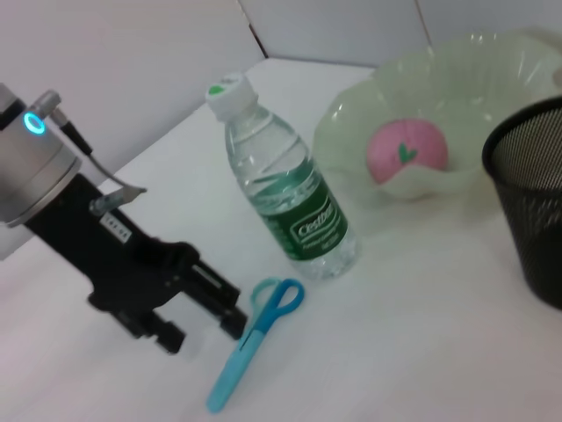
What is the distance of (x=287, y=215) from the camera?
37.9 centimetres

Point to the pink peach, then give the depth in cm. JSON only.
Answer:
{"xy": [407, 155], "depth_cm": 43.6}

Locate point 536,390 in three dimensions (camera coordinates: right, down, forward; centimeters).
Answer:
(13.7, 9.8, 29.4)

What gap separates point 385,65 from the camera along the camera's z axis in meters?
0.551

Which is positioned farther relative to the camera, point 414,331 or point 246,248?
point 246,248

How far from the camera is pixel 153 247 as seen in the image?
1.172 ft

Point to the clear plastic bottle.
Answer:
(286, 200)

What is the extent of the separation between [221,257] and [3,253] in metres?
0.438

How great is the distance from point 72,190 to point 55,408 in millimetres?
247

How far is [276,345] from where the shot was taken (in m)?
0.406

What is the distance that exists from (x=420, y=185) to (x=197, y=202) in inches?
11.99

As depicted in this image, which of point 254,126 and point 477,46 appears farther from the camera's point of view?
point 477,46

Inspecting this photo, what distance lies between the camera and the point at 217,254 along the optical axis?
53.4cm

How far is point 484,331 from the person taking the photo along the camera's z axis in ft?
1.102

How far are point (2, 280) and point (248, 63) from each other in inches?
19.96

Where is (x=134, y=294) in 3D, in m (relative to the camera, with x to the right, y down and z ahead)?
(-0.100, 0.054, 0.351)

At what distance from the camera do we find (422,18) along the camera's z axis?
570 mm

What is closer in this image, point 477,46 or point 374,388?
point 374,388

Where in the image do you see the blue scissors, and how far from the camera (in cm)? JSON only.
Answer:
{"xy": [255, 340], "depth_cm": 41.0}

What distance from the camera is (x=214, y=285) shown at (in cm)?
37.0
